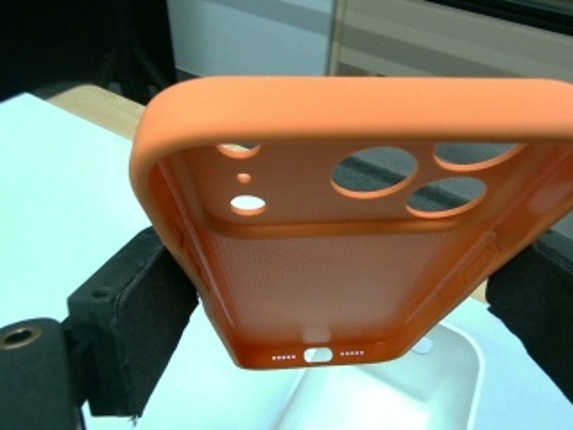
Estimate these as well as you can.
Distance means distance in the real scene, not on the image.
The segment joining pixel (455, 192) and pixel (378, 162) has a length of 1.1ft.
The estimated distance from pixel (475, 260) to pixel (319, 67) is 4.8ft.
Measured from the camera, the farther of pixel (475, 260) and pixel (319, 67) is pixel (319, 67).
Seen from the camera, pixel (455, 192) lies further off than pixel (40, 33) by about 0.8ft.
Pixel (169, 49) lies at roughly 5.1ft from the camera.
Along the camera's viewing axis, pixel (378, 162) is 5.1ft out.
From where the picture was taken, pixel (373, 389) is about 1.0ft away.
